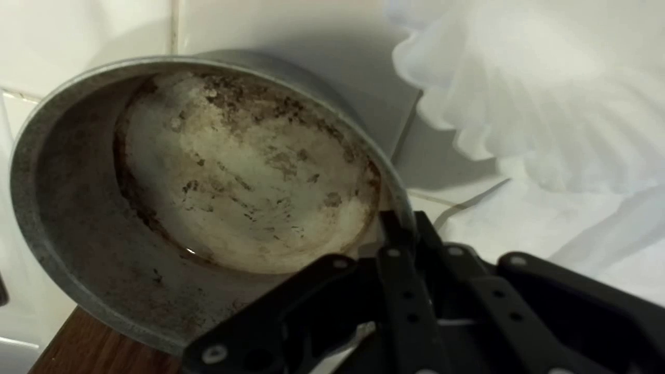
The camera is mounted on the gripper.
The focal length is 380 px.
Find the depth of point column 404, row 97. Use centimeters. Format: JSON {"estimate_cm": 17.6}
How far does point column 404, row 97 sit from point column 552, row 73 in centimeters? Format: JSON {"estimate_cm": 6.2}
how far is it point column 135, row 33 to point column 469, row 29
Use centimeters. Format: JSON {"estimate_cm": 14.2}
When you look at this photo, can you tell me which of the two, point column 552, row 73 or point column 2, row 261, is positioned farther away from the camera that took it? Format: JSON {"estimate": "point column 2, row 261"}
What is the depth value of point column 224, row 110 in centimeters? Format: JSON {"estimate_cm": 17.6}
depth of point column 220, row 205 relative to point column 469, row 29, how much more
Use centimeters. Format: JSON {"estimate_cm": 5.2}
